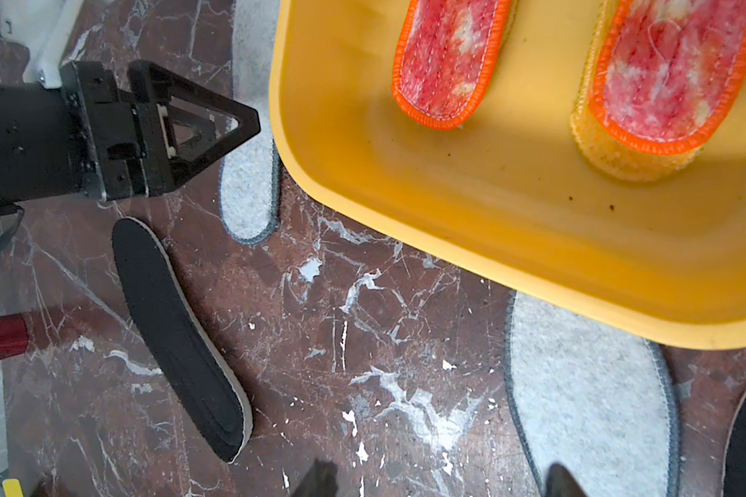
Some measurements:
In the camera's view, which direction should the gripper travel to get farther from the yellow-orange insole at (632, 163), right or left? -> left
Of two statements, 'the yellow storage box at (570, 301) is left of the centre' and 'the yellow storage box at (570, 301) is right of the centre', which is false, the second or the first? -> the first
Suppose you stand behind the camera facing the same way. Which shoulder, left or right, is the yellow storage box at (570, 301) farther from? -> left
